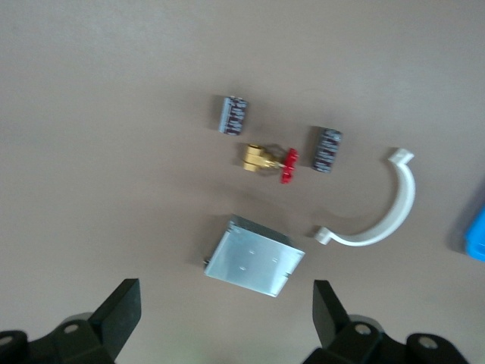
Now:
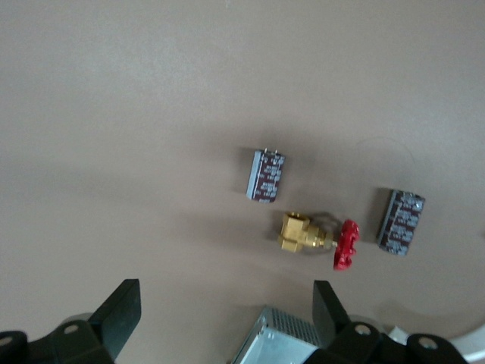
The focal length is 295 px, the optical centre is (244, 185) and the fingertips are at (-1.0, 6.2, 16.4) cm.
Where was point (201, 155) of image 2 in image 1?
[183, 100]
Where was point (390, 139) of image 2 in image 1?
[320, 91]
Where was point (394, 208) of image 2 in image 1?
[321, 139]
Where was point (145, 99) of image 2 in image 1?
[140, 56]
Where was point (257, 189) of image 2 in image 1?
[227, 125]
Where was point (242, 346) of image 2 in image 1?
[216, 243]
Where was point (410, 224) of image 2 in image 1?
[332, 151]
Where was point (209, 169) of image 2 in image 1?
[190, 111]
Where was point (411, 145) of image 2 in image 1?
[334, 96]
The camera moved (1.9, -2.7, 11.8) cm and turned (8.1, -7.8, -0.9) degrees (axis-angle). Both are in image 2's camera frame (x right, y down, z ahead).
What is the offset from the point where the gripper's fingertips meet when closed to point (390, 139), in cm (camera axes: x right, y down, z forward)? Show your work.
In image 1: (320, 91)
Lens distortion: small
Corrected for the turn = (320, 91) rotated by (-8.1, 7.8, 0.9) degrees = (362, 134)
Parallax in x = 362 − 390 = -28 px
Pixels from centre = 362 − 244 = 118 px
Depth = (focal length × move right − pixels from centre × move ahead) / parallax = (295 × 1.9 − 118 × 11.8) / (-28) = (560.5 − 1392.4) / (-28) = -831.9 / (-28) = 29.7 cm
Right of the camera ≈ 14.8 cm
Down from the camera ≈ -4.6 cm
From the fingertips = (right, down, depth) − fingertips = (14.8, -4.6, 29.7) − (-1.0, 6.2, 16.4) = (15.8, -10.8, 13.3) cm
If I closed now, would that point be between the fingertips? no
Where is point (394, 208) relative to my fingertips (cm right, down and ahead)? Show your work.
In image 1: (321, 139)
Lens distortion: small
Corrected for the turn = (321, 139) rotated by (-8.1, 7.8, 0.9) degrees = (365, 182)
Parallax in x = 365 − 394 = -29 px
Pixels from centre = 365 − 244 = 121 px
Depth = (focal length × move right − pixels from centre × move ahead) / parallax = (295 × 1.9 − 121 × 11.8) / (-29) = (560.5 − 1427.8) / (-29) = -867.3 / (-29) = 29.9 cm
Right of the camera = (x − centre x) × depth / focal length = (394 − 244) × 29.9 / 295 = 15.2 cm
Down from the camera = (y − centre y) × depth / focal length = (208 − 185) × 29.9 / 295 = 2.3 cm
From the fingertips = (right, down, depth) − fingertips = (15.2, 2.3, 29.9) − (-1.0, 6.2, 16.4) = (16.2, -3.9, 13.5) cm
If I closed now, would that point be between the fingertips? no
